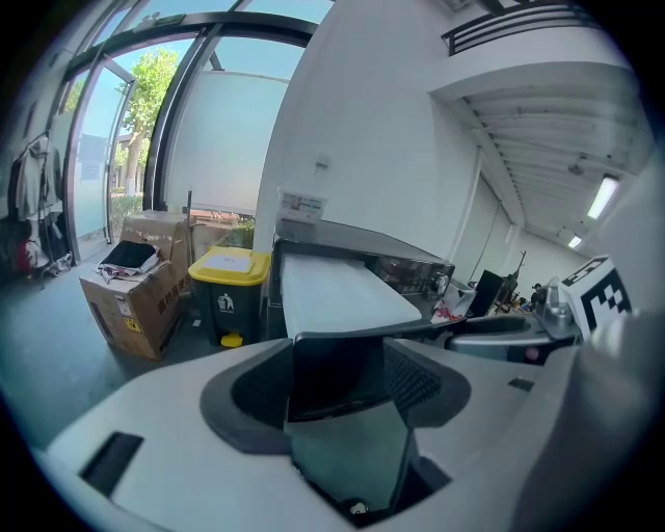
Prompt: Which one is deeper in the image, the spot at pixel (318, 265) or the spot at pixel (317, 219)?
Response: The spot at pixel (317, 219)

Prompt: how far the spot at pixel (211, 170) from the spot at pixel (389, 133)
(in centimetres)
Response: 142.8 cm

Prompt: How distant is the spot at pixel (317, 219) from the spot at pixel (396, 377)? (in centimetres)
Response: 47.3 cm

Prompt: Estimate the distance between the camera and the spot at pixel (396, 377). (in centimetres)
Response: 7.1 cm

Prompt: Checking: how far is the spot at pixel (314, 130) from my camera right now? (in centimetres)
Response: 83.5 cm

